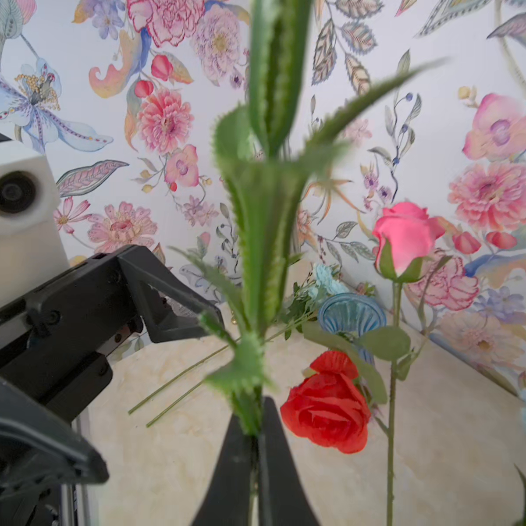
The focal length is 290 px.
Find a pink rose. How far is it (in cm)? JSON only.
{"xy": [407, 229], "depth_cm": 23.4}
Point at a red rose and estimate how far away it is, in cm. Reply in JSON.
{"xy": [325, 413], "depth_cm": 26.0}
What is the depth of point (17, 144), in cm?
12.9
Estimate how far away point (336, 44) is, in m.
0.587
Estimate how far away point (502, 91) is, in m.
0.394
